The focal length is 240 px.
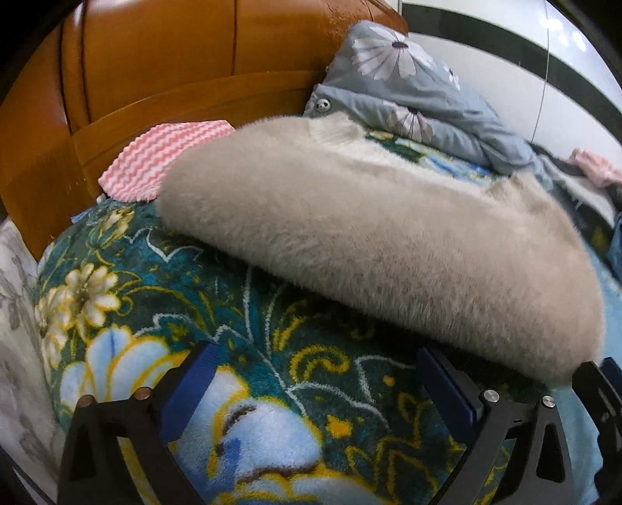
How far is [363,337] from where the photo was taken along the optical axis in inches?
4.69

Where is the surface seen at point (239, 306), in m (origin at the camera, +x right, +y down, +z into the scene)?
(-0.041, 0.018, 0.125)

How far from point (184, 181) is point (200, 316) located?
8.1 centimetres

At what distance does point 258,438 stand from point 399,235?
0.105 metres

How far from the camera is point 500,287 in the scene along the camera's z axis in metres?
0.080

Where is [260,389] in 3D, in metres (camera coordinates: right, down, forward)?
(-0.024, 0.052, 0.098)

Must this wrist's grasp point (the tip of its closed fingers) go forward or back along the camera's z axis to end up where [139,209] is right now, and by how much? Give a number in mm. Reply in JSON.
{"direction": "forward", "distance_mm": 53}

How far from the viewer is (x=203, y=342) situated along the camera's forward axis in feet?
0.314

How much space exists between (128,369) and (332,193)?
143 mm

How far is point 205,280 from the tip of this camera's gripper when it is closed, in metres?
0.072

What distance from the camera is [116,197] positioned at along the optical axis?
0.679 ft

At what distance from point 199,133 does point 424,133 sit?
0.384 metres

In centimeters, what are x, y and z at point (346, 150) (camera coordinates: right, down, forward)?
(3.2, -12.0, 21.0)

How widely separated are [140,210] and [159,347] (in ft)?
0.501

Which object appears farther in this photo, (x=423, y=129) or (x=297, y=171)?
(x=423, y=129)

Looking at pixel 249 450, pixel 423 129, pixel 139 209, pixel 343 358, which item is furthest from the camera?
pixel 423 129

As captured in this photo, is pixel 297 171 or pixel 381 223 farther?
pixel 297 171

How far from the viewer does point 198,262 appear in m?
0.142

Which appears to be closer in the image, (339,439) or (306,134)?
(339,439)

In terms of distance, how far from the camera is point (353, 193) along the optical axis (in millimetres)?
116

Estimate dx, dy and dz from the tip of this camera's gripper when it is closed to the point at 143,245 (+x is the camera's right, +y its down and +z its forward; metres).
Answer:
(-0.130, -0.056, 0.018)

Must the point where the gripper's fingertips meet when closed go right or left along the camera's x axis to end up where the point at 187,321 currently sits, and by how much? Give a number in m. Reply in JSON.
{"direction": "left", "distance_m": 0.068}

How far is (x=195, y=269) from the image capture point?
0.138 meters

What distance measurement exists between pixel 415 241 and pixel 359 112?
1.311 ft

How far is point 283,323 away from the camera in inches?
4.80

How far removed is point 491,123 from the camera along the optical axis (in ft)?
0.958

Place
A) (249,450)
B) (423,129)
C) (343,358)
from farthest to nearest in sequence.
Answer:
(423,129) → (343,358) → (249,450)
